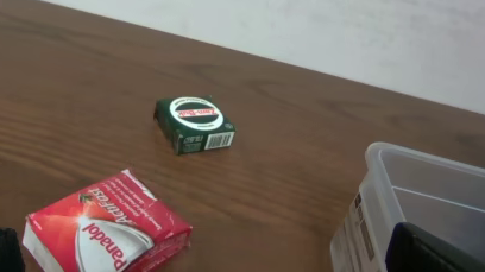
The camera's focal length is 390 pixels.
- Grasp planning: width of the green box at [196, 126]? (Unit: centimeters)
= 6.7
